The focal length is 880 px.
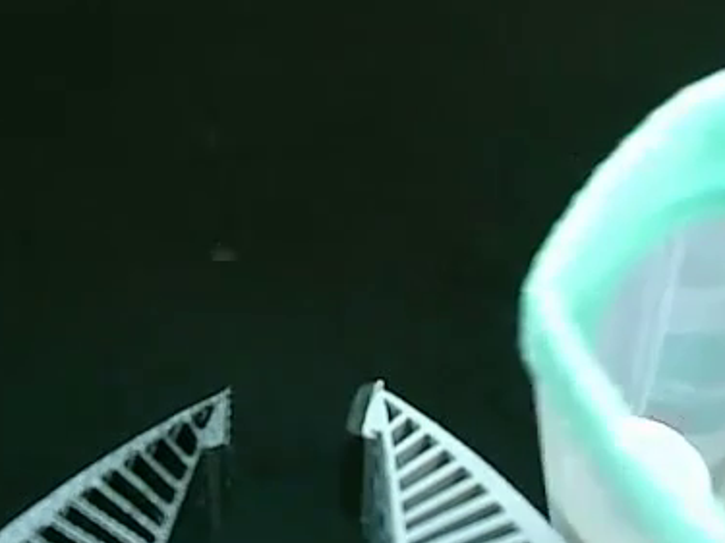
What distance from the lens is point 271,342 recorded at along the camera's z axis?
0.296m

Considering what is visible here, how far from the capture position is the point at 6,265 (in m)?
0.297

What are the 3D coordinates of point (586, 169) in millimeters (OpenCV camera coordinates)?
(84, -38, 340)

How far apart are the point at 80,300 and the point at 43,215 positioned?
38 mm

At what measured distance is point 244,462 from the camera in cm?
27.5

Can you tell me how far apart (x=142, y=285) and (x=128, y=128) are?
69 mm

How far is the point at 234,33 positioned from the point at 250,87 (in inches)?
1.12

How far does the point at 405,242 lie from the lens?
318mm

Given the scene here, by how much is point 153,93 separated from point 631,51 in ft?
0.625

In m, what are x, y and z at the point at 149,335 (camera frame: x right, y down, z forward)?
(-0.072, 0.022, 0.293)

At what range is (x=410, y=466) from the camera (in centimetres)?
11.3

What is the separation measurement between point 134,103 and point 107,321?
95 mm

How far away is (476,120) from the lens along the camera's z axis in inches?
13.62

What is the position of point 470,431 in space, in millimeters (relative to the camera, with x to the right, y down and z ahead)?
(35, 52, 286)

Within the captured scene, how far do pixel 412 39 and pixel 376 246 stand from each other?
99mm

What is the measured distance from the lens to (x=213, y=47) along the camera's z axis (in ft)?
1.168

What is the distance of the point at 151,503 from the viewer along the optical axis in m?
0.115

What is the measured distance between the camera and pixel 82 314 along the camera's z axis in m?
0.294
